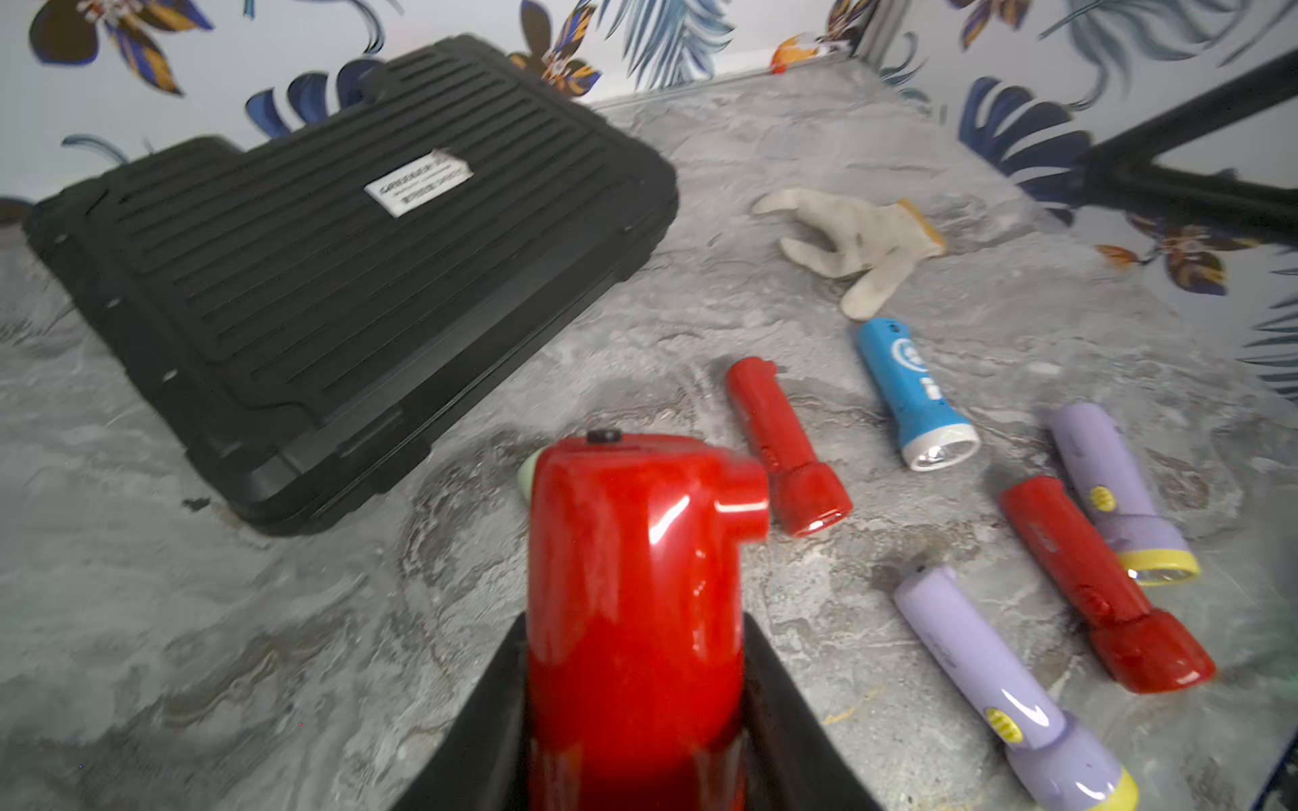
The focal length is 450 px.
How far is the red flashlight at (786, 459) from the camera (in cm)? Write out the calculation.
Actual size ≈ 12.1 cm
Edge pixels: (734, 365), (824, 528)
Apparent size = √((824 - 734)² + (528 - 365)²) = 186 px
Depth = focal length × actual size / apparent size = 450 × 12.1 / 186 = 29.3 cm
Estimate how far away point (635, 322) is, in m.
0.380
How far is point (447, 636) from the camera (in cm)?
25.9
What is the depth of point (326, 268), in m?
0.278
